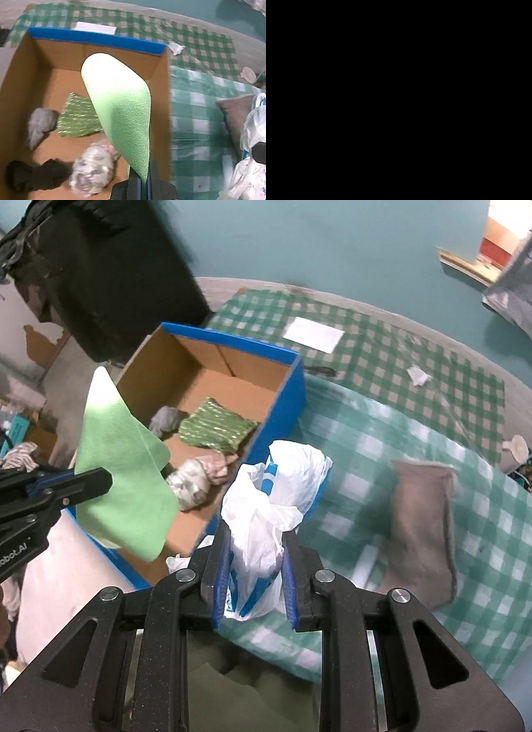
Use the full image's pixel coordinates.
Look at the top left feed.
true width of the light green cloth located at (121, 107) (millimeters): 32
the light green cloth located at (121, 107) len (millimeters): 72
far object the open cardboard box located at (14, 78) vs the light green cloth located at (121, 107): open cardboard box
